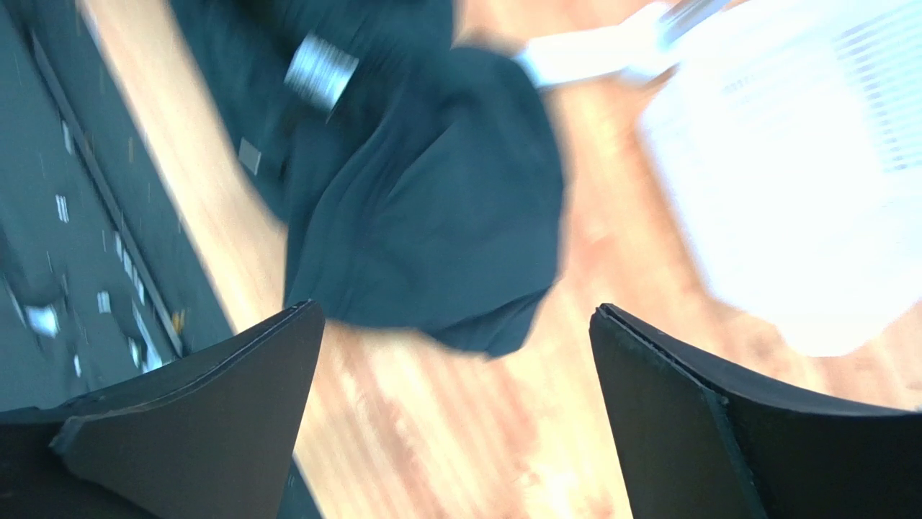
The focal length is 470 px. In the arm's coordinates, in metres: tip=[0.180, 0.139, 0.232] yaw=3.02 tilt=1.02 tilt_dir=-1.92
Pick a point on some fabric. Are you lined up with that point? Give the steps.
Fabric: pixel (411, 181)
Going straight down, the gripper lands at: (375, 308)
Gap right in the image ≈ 0.021 m
Gap up in the image ≈ 0.079 m
Image right, in the arm's axes = (cos(yaw), sin(yaw)) = (cos(3.02), sin(3.02)) = (-0.993, 0.121)
Image up, in the arm's axes = (-sin(yaw), cos(yaw)) = (-0.121, -0.993)
Move = gap right × image right + gap up × image up = 0.021 × (-0.993, 0.121) + 0.079 × (-0.121, -0.993) = (-0.030, -0.076) m
Goal = tip + move = (0.180, 0.139) + (-0.030, -0.076) = (0.150, 0.063) m
Length of the move = √((-0.030)² + (-0.076)²) = 0.082 m
Lined up (within 0.02 m)? 0.082 ≥ 0.02, so no
